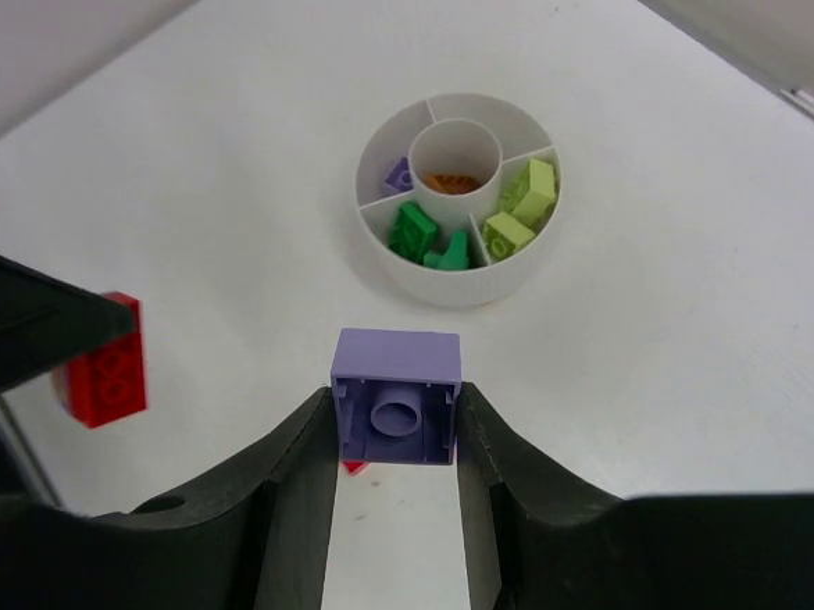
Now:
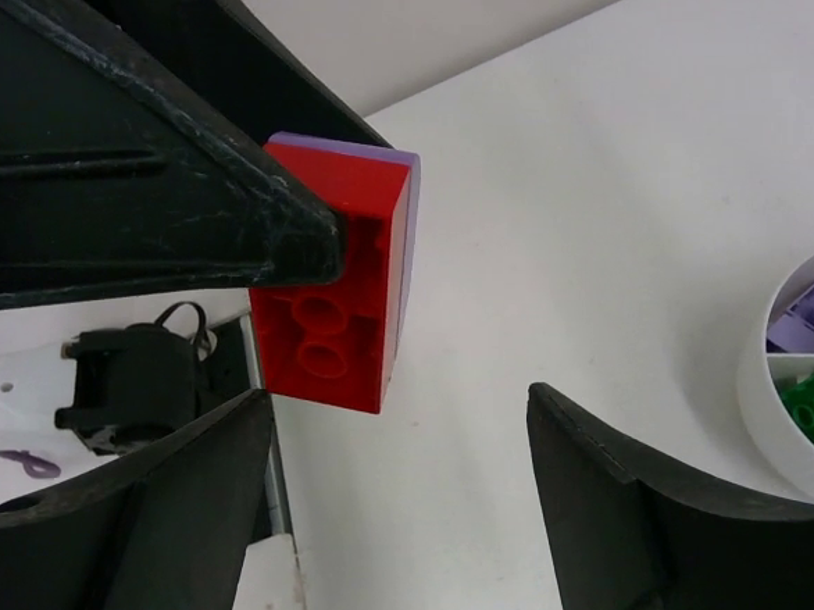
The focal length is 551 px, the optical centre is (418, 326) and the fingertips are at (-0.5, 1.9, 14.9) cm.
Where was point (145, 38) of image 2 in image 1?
out of view
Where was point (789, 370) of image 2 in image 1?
[382, 220]
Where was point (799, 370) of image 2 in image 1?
[387, 217]
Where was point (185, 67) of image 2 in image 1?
out of view
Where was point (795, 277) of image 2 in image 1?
[373, 157]
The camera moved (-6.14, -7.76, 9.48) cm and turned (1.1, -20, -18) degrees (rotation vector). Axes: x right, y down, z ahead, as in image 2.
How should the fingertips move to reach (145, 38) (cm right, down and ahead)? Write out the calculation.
Match in image 1: out of view, so can't triangulate
Depth by eye ~ 14.4 cm
Right of the camera = (x - centre x) * depth / focal length = (145 - 418) * 14.4 / 551 = -7.1 cm
Down from the camera = (y - centre y) * depth / focal length = (38 - 326) * 14.4 / 551 = -7.5 cm
From the fingertips = (right, down, depth) - fingertips = (-7.1, -7.5, 14.4) - (-0.5, 1.9, 14.9) = (-6.6, -9.4, -0.5) cm
Between the fingers? no
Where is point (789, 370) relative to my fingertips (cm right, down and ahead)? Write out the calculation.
Match in image 1: (382, 220)
Lens distortion: small
Without the rotation = (382, 220) rotated by (-1.1, 20, 18) degrees = (611, 251)
Parallax in x = 611 - 789 = -178 px
Pixels from centre = 611 - 418 = 193 px
Depth = (focal length * move right - pixels from centre * move ahead) / parallax = (551 * (-6.14) - 193 * 9.48) / (-178) = (-3383.14 - 1829.64) / (-178) = -5212.78 / (-178) = 29.3 cm
Right of the camera ~ 20.0 cm
Down from the camera ~ 2.4 cm
From the fingertips = (right, down, depth) - fingertips = (20.0, 2.4, 29.3) - (-0.5, 1.9, 14.9) = (20.5, 0.5, 14.4) cm
Between the fingers? no
